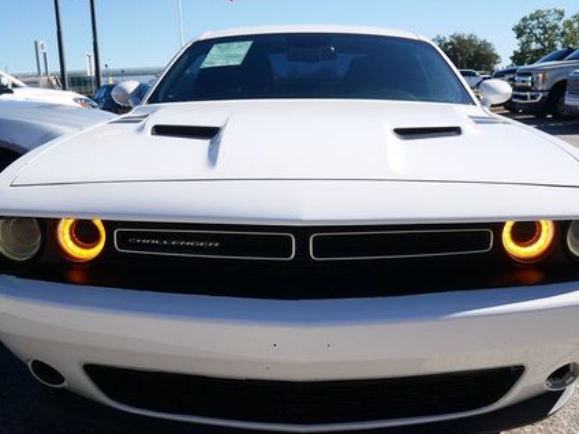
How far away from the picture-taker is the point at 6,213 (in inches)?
56.2

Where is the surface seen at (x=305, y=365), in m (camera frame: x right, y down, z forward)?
(0.04, 0.34, 1.29)

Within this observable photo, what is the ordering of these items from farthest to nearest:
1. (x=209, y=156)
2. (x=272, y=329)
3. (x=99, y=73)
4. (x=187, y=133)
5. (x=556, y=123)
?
(x=99, y=73) → (x=556, y=123) → (x=187, y=133) → (x=209, y=156) → (x=272, y=329)

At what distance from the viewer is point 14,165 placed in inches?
66.4

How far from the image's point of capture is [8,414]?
6.50 feet

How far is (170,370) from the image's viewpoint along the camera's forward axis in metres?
1.38

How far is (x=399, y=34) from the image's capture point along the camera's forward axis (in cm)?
305

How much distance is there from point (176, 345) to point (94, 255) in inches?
14.7

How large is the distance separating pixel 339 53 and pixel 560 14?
69657mm

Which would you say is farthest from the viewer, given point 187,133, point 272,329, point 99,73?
point 99,73

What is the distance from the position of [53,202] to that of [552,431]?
1679 mm

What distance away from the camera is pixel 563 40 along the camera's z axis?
59.5m

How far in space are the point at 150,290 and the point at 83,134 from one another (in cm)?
90

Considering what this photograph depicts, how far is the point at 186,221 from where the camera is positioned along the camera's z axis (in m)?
1.33

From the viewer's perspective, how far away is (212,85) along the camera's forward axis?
8.87 feet

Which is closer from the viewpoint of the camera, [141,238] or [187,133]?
[141,238]

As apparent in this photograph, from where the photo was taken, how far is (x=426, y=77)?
2.70m

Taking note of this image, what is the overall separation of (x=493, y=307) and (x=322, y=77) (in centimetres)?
169

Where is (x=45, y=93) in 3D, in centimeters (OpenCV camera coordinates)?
(-299, -152, 701)

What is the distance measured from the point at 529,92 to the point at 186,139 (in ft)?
42.3

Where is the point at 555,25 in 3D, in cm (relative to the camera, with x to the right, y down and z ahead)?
(2977, -2150, 6169)

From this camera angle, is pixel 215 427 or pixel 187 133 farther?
pixel 187 133

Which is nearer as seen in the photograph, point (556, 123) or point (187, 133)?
point (187, 133)
